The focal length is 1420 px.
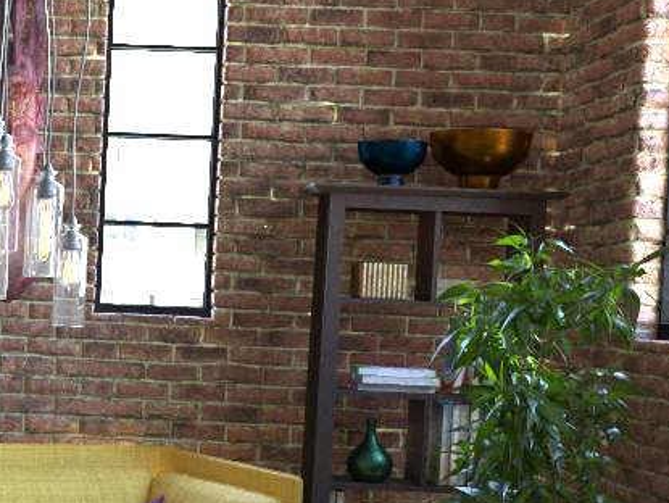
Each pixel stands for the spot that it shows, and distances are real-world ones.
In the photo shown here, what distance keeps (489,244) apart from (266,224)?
769 mm

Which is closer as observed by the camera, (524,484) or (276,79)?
(524,484)

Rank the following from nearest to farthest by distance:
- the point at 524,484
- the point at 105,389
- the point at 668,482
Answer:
the point at 524,484
the point at 668,482
the point at 105,389

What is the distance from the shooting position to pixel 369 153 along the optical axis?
473 centimetres

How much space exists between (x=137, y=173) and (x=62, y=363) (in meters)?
0.73

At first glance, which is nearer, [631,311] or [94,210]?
[631,311]

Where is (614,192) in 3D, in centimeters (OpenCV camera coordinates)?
(83, -17, 465)

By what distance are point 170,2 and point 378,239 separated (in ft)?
3.64

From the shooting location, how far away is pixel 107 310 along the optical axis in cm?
498

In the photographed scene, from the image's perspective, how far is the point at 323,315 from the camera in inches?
192

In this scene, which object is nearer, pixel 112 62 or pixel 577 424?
pixel 577 424

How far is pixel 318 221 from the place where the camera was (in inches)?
194

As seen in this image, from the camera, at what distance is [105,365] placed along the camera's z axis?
4891 mm

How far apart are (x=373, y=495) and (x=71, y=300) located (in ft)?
6.54

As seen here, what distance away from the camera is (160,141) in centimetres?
507

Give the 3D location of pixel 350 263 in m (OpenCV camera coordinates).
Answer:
(0.05, 0.04, 5.05)

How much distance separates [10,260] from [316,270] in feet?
3.42

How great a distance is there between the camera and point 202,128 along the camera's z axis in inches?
201

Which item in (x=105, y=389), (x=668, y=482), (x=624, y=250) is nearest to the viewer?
(x=668, y=482)

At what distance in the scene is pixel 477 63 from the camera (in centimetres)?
516

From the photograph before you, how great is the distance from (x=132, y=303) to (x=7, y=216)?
1.86 m

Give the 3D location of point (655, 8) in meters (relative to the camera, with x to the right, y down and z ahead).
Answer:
(0.91, -0.71, 4.55)

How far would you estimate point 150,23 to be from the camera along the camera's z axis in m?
5.07
